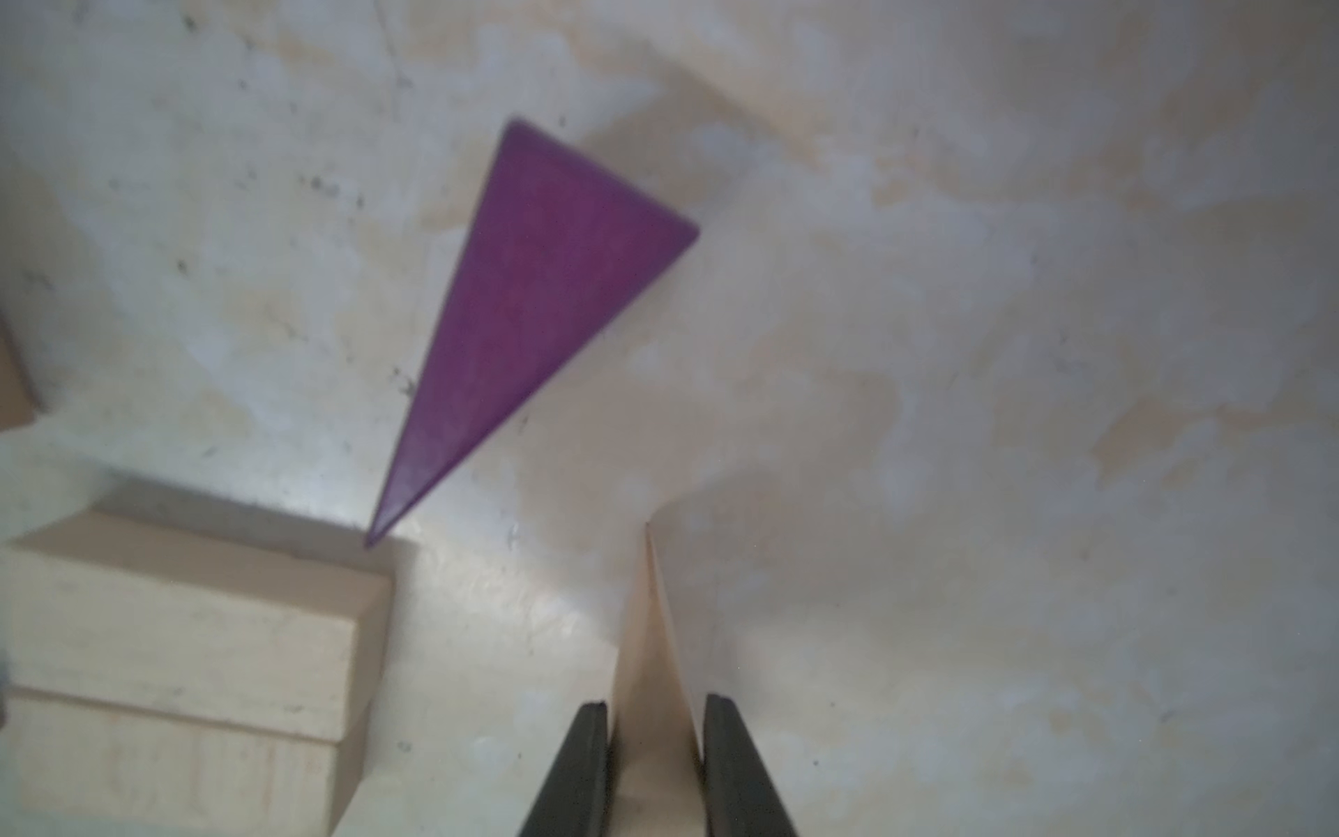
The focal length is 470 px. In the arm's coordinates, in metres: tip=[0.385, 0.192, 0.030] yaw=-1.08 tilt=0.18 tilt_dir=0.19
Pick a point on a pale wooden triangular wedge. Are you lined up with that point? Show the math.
Pale wooden triangular wedge: at (657, 765)
Going straight down, the gripper lands at: (664, 697)
Gap right in the image: about -0.003 m
Gap up in the image: about 0.001 m
Image right, in the arm's axes = (cos(yaw), sin(yaw)) = (cos(-1.08), sin(-1.08)) = (0.471, -0.882)
Image up, in the arm's axes = (-sin(yaw), cos(yaw)) = (0.882, 0.471)
Move = gap right * image right + gap up * image up = -0.003 * (0.471, -0.882) + 0.001 * (0.882, 0.471) = (-0.001, 0.003) m
Target = tip + move = (0.385, 0.192) + (-0.001, 0.003) = (0.384, 0.195) m
Distance to move = sqrt((-0.001)^2 + 0.003^2) = 0.003 m
Lined up (within 0.02 m)? 0.003 < 0.02, so yes
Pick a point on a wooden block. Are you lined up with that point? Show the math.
Wooden block: at (160, 620)
Going straight down, the gripper lands at: (664, 697)
Gap right in the image: about -0.093 m
Gap up in the image: about 0.019 m
Image right, in the arm's axes = (cos(yaw), sin(yaw)) = (cos(-1.08), sin(-1.08)) = (0.471, -0.882)
Image up, in the arm's axes = (-sin(yaw), cos(yaw)) = (0.882, 0.471)
Move = gap right * image right + gap up * image up = -0.093 * (0.471, -0.882) + 0.019 * (0.882, 0.471) = (-0.027, 0.091) m
Target = tip + move = (0.385, 0.192) + (-0.027, 0.091) = (0.358, 0.283) m
Distance to move = sqrt((-0.027)^2 + 0.091^2) = 0.095 m
Lined up (within 0.02 m)? 0.095 >= 0.02, so no
